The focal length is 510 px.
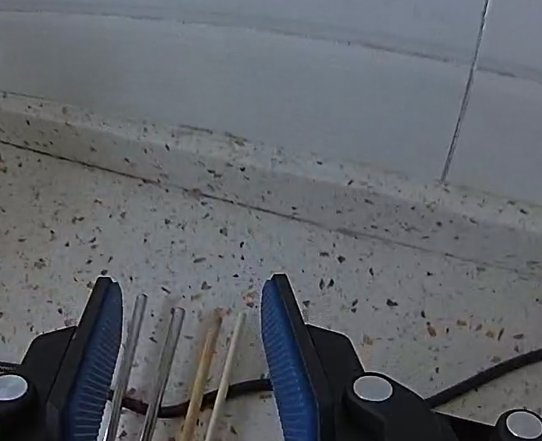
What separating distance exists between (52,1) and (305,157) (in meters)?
0.16

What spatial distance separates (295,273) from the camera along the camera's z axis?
29.2cm

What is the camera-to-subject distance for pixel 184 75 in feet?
0.82

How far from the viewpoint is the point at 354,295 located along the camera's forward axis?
28.2cm

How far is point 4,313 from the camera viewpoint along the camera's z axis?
0.958ft

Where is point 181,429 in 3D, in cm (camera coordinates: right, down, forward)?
(-4.4, 11.0, 25.1)

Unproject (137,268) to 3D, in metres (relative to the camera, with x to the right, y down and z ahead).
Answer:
(-0.079, 0.030, 0.301)

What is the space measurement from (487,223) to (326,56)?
11.9 cm

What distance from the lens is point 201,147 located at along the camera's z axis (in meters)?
0.28

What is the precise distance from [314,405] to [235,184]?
22.5cm

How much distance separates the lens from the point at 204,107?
10.60 inches

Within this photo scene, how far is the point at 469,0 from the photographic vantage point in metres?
0.16

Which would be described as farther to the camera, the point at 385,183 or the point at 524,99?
the point at 385,183

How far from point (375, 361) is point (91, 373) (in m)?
0.20

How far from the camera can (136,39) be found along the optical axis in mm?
237

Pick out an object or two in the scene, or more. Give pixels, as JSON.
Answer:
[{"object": "black cable", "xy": [521, 366]}]

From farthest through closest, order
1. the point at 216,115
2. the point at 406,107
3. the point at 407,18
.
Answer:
the point at 216,115 > the point at 406,107 > the point at 407,18

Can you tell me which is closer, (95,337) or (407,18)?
(95,337)
